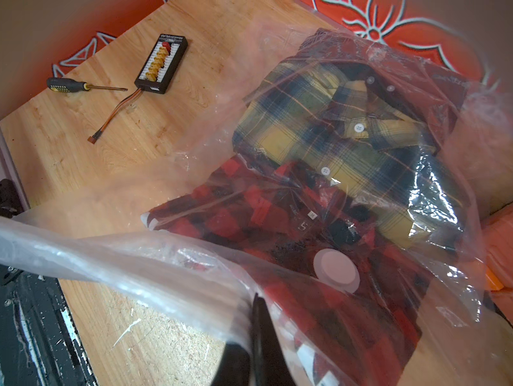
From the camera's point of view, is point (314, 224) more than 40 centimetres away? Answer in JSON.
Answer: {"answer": false}
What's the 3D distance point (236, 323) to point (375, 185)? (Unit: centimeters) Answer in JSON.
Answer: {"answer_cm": 27.0}
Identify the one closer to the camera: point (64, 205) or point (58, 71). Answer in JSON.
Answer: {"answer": "point (64, 205)"}
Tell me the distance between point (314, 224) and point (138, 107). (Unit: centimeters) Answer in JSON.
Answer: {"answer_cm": 43.4}
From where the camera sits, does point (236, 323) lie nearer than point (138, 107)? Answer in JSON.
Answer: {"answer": true}
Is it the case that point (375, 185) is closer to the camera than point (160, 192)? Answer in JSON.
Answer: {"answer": true}
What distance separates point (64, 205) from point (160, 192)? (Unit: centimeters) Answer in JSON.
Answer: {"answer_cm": 19.2}
